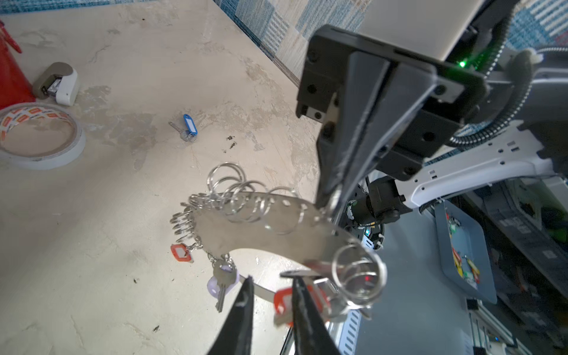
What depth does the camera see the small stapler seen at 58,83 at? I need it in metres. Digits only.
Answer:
0.316
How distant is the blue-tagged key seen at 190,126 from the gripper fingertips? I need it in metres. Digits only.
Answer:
0.383
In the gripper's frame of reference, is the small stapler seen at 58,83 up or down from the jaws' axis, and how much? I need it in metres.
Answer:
0.063 up
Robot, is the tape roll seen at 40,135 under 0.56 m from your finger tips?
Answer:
Yes.
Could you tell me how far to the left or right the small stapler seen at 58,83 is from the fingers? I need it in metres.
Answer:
0.337 to the left
